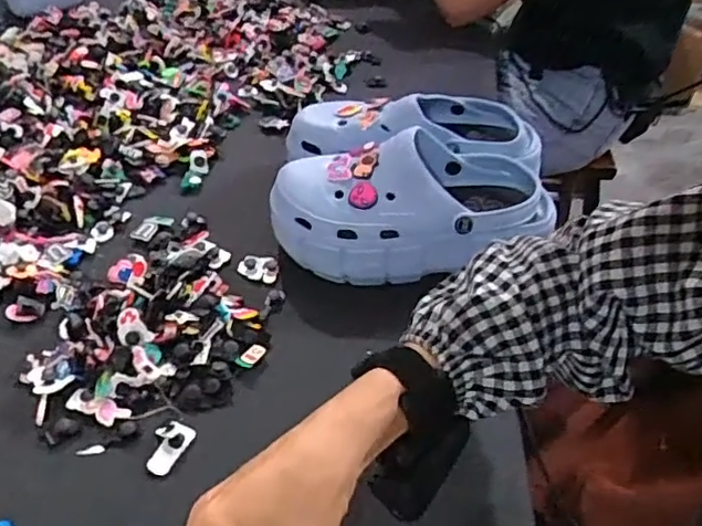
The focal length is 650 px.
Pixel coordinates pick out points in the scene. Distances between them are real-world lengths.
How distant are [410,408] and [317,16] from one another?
78.6 centimetres

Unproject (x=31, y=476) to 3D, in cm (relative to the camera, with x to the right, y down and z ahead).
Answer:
(-22.9, 15.3, 46.7)

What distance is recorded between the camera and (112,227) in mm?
657

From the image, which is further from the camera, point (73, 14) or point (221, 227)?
point (73, 14)

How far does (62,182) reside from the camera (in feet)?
2.193

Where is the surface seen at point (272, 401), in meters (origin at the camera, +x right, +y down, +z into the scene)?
(-0.063, 0.111, 0.521)

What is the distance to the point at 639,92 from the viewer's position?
111.6 centimetres

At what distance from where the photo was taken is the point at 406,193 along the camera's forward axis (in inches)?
22.31

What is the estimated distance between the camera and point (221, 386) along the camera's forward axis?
51.7 centimetres

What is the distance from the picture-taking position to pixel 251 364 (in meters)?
0.534

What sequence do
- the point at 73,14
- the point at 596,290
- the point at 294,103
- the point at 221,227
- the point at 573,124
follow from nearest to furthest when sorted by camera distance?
the point at 596,290 < the point at 221,227 < the point at 294,103 < the point at 73,14 < the point at 573,124

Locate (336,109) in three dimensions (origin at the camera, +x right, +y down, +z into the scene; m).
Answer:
(-0.015, -0.157, 0.670)

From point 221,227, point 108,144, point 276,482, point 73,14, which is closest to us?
point 276,482

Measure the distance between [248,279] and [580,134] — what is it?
2.508 feet

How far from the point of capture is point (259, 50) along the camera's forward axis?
2.974 ft

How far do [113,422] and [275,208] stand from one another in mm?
229

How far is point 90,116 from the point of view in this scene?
0.760 meters

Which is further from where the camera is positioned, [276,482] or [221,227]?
[221,227]

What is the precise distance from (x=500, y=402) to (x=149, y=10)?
0.868 metres

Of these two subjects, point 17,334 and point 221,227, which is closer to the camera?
point 17,334

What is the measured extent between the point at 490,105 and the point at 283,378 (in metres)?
0.368

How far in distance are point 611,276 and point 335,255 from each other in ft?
0.899

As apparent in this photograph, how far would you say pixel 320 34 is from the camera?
96.3 cm
